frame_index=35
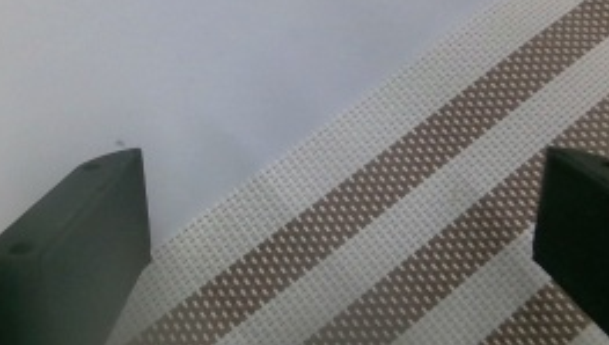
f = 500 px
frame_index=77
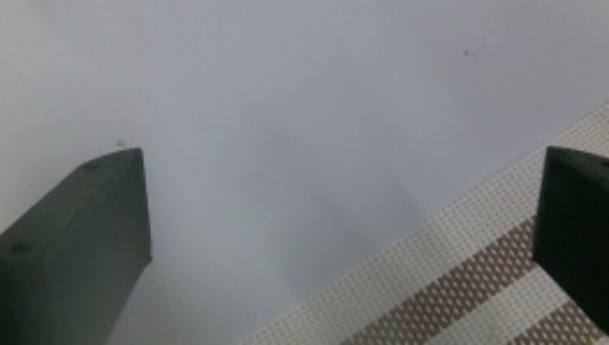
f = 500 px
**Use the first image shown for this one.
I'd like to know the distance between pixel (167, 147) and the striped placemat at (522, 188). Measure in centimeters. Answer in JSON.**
{"value_cm": 8.6}

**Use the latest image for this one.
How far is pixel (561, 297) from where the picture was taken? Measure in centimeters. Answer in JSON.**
{"value_cm": 13.7}

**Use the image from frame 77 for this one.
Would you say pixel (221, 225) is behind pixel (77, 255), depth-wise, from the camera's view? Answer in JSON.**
{"value": true}

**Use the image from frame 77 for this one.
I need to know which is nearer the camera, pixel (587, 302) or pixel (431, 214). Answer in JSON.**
{"value": "pixel (587, 302)"}

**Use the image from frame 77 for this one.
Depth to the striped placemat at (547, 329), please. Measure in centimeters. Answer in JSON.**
{"value_cm": 13.5}

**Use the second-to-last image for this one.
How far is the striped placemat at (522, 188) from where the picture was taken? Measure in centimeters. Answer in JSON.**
{"value_cm": 12.0}

